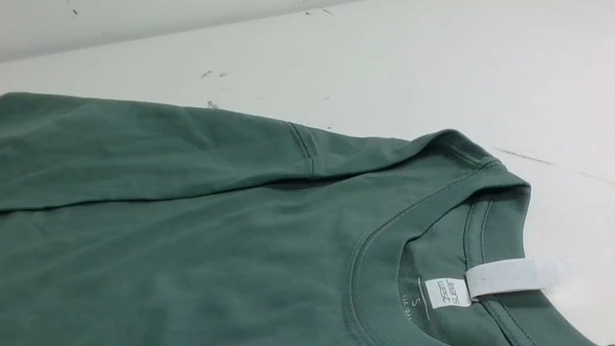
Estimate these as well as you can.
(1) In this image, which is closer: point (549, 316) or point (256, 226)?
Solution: point (549, 316)
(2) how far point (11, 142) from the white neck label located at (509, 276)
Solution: 37.0 cm
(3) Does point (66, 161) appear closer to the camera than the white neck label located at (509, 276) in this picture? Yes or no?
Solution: no
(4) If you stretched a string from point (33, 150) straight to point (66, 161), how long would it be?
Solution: 2.9 cm
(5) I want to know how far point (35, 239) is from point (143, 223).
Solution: 6.5 cm
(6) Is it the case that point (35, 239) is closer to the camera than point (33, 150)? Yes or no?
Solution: yes
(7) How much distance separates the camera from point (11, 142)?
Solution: 54.0 cm
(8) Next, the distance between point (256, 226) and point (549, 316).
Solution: 17.6 cm
